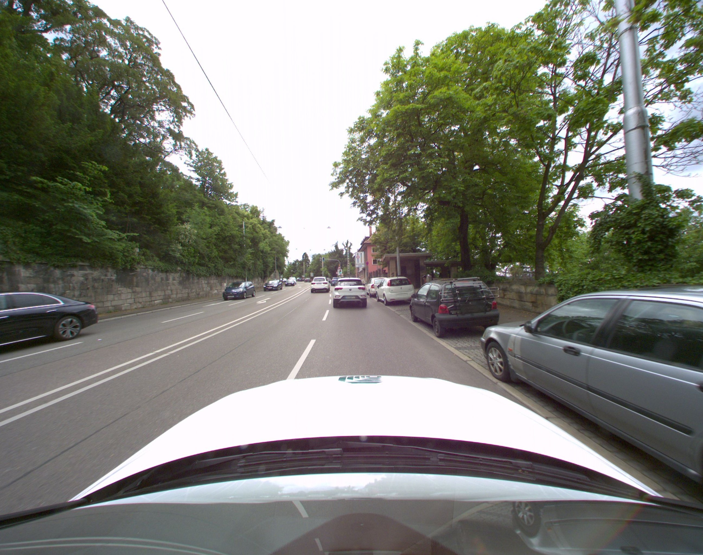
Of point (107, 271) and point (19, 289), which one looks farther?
point (107, 271)

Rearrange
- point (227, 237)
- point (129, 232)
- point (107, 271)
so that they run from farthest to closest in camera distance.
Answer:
point (227, 237) > point (129, 232) > point (107, 271)

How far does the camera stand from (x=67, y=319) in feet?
24.4

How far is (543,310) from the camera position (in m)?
3.10

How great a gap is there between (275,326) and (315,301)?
28.7 ft

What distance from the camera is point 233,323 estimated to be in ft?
30.4

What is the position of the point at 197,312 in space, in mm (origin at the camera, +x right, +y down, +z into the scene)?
(-8154, 1853, 13482)

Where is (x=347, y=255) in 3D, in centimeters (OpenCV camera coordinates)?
(-272, -600, 7711)

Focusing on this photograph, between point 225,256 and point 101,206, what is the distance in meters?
16.1

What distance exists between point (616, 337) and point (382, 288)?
12.7m

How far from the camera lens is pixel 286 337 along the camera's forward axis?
6994 mm

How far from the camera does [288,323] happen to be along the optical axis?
29.9ft

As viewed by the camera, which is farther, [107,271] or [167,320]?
[107,271]

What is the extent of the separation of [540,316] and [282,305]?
543 inches

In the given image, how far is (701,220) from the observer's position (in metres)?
24.0

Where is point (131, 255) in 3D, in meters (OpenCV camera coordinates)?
(-12.34, -1.12, 14.41)

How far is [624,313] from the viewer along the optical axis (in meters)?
2.19

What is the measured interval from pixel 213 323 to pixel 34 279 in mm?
7134

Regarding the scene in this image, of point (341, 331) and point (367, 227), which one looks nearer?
point (341, 331)

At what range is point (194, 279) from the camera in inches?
835

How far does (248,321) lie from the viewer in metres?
9.96

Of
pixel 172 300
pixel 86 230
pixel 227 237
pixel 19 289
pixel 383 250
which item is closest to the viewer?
pixel 19 289

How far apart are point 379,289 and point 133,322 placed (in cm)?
1179
